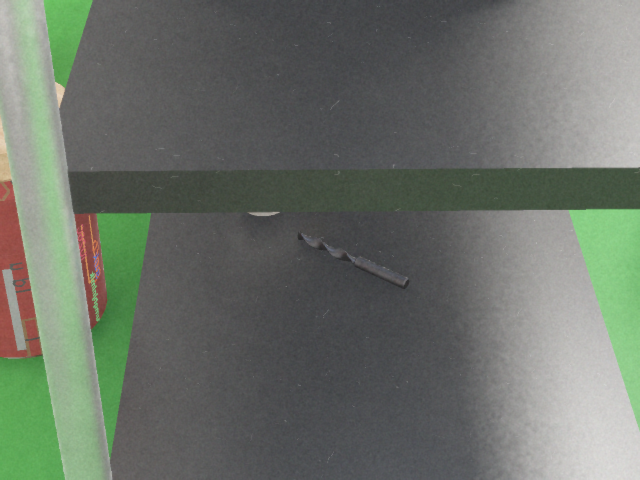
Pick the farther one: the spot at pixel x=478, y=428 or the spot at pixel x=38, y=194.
the spot at pixel x=478, y=428

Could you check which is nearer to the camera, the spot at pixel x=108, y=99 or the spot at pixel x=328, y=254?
the spot at pixel x=108, y=99

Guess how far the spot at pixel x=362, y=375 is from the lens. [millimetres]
around 461 mm

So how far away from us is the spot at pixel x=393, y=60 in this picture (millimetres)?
around 364 mm

